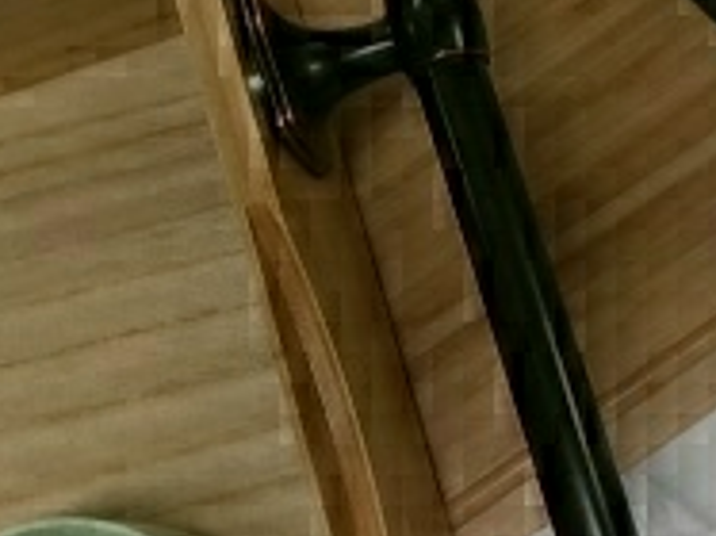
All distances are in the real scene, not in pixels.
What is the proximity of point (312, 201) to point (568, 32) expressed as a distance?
11.9 cm

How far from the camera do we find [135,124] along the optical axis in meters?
0.42

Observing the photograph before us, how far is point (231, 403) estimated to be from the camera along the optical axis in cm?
39.3

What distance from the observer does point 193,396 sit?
1.301 ft

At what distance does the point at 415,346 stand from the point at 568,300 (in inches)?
2.08

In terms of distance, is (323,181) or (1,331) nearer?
(323,181)

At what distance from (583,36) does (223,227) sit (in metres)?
0.14

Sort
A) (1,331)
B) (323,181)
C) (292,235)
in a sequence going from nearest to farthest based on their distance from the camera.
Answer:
(292,235), (323,181), (1,331)

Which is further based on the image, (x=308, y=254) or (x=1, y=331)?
(x=1, y=331)

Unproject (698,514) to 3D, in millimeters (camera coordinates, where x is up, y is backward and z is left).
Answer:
(-82, -377, -111)

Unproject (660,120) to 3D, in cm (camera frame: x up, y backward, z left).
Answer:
(5.0, -38.7, -10.1)

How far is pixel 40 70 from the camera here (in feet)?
1.39

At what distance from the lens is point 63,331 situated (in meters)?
0.41

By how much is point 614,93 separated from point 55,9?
0.589ft

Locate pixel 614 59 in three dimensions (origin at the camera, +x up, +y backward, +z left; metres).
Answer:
(0.071, -0.394, -0.086)

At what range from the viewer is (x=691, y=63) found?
38.7 centimetres

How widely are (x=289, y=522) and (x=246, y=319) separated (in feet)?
0.22

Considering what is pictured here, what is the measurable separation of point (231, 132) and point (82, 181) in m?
0.12

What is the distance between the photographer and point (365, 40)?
13.48 inches

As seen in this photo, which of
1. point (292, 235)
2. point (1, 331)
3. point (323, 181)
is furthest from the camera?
point (1, 331)

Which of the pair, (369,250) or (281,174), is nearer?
(281,174)

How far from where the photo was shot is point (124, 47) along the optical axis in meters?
0.42

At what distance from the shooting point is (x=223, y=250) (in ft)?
1.33
